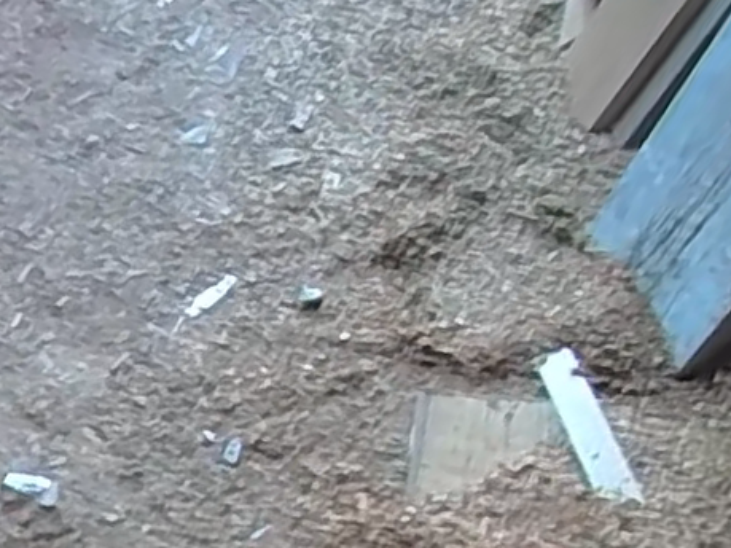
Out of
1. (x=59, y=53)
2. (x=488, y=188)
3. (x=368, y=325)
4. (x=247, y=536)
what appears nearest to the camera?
(x=247, y=536)

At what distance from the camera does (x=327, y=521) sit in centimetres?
115.3

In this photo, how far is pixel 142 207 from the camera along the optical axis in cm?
147.2

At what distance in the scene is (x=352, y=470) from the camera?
119.0 centimetres

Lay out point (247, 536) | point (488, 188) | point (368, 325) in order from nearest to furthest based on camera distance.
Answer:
point (247, 536) < point (368, 325) < point (488, 188)

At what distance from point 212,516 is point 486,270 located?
477 millimetres

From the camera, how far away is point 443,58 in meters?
1.633

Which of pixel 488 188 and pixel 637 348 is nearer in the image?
pixel 637 348

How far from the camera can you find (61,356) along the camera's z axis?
4.330 feet

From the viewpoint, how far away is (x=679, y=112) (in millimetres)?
1256

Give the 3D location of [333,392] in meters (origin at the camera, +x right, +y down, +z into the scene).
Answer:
(-0.039, 0.144, 1.262)

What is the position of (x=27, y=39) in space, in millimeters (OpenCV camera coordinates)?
(-556, -387, 1700)

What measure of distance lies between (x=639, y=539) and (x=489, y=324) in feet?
1.179

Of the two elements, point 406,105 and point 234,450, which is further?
point 406,105

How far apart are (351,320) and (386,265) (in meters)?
0.096

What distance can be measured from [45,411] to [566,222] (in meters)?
0.706

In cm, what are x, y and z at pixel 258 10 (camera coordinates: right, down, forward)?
(-18.2, -45.1, 177.1)

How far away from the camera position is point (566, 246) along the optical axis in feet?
4.442

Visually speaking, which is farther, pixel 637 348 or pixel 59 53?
pixel 59 53

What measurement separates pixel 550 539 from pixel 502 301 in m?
0.354

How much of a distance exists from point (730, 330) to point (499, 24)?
0.714 metres

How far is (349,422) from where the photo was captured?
1.233 meters

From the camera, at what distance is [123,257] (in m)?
1.416
